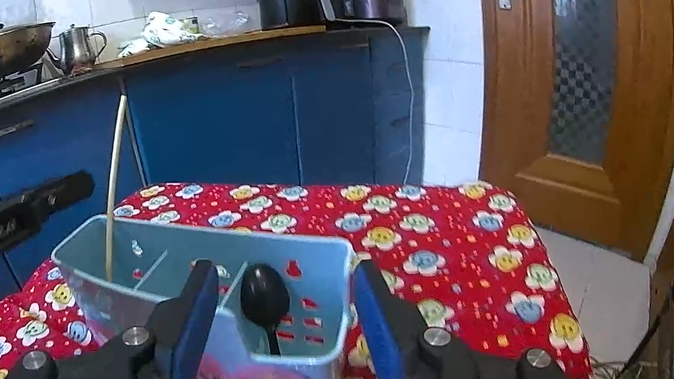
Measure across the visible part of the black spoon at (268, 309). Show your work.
Actual size ≈ 2.9 cm
Edges: (240, 305), (288, 312)
Size in the image = √((288 − 240)² + (312 − 305)²) = 49 px
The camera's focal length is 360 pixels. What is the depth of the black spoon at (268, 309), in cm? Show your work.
Depth = focal length × actual size / size in the image = 360 × 2.9 / 49 = 21.3 cm
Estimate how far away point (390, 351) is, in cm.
7.5
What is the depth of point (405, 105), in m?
1.400
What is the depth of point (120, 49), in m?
1.088
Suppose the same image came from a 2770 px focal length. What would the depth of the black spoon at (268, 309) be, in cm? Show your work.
Depth = focal length × actual size / size in the image = 2770 × 2.9 / 49 = 163.9 cm
